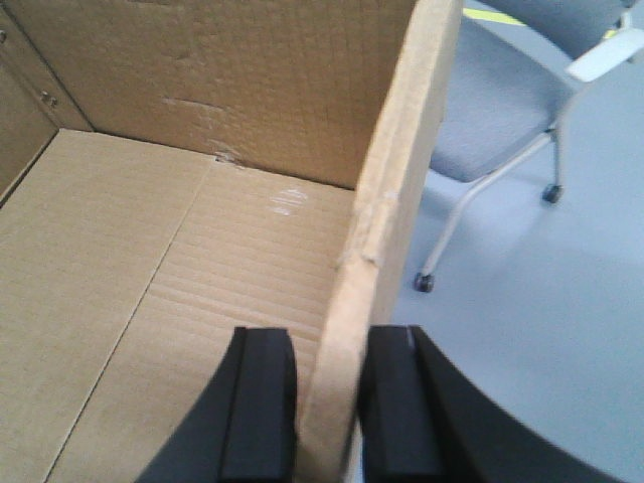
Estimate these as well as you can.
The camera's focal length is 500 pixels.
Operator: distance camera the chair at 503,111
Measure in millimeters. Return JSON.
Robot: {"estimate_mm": 954}
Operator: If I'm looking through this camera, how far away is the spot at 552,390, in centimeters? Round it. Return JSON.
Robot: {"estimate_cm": 98}
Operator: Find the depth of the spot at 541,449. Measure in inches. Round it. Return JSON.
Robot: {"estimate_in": 3}
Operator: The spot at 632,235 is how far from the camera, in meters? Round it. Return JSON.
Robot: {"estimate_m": 1.10}
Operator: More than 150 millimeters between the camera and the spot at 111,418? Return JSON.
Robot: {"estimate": true}
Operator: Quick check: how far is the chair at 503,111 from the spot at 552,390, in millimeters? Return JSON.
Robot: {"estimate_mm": 552}
